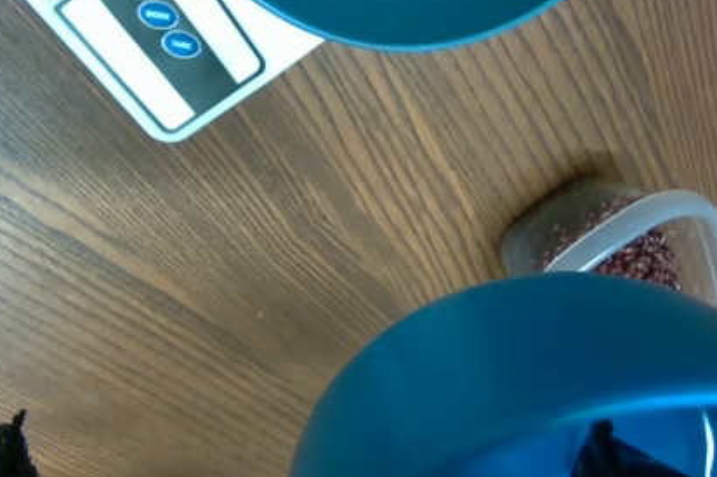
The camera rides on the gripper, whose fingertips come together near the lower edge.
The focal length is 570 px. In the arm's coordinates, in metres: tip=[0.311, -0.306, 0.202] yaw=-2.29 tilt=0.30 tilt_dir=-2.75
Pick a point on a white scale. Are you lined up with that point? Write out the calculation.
White scale: at (177, 42)
Where the gripper would land: (192, 102)
Gap right in the image ≈ -0.004 m
Gap up in the image ≈ 0.026 m
Image right, in the arm's axes = (cos(yaw), sin(yaw)) = (cos(-2.29), sin(-2.29)) = (-0.659, -0.752)
Image up, in the arm's axes = (-sin(yaw), cos(yaw)) = (0.752, -0.659)
Move = gap right * image right + gap up * image up = -0.004 * (-0.659, -0.752) + 0.026 * (0.752, -0.659) = (0.022, -0.014) m
New position = tip + move = (0.311, -0.306) + (0.022, -0.014) = (0.333, -0.320) m
Distance to move = sqrt(0.022^2 + (-0.014)^2) = 0.026 m
Lined up (within 0.02 m)? 0.026 >= 0.02, so no
